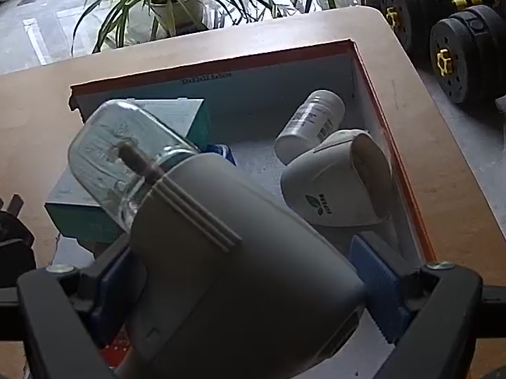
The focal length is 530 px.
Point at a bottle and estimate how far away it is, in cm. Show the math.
Pixel: (321, 112)
Edges: (278, 157), (338, 96)
Size in the image = sqrt((338 - 278)^2 + (157 - 96)^2) = 86 px
Physical size: about 5.9 cm
Distance from the camera = focal length * physical size / size in the image = 530 * 5.9 / 86 = 36.4 cm
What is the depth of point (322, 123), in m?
0.334
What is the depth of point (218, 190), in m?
0.113
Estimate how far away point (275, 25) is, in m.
0.511
